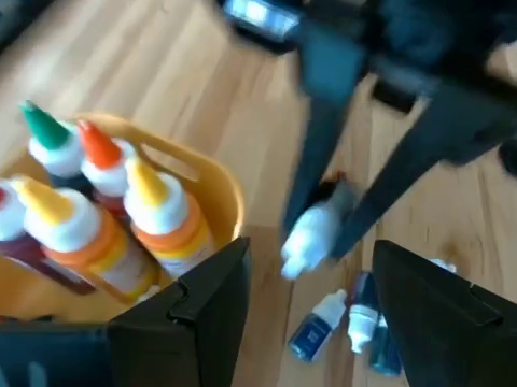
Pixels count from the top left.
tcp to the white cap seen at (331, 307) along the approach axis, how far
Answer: 83mm in the pointing direction.
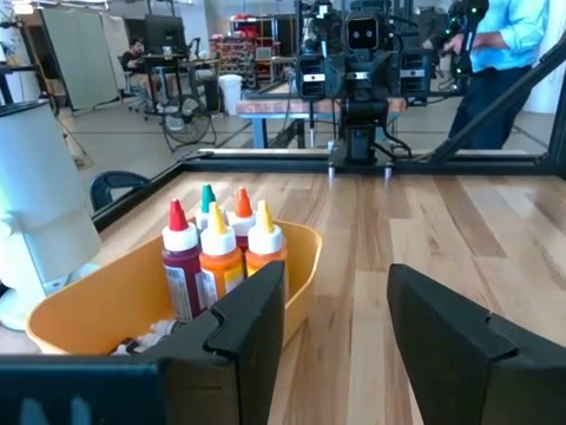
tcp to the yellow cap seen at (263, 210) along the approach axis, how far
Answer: 190mm in the pointing direction.
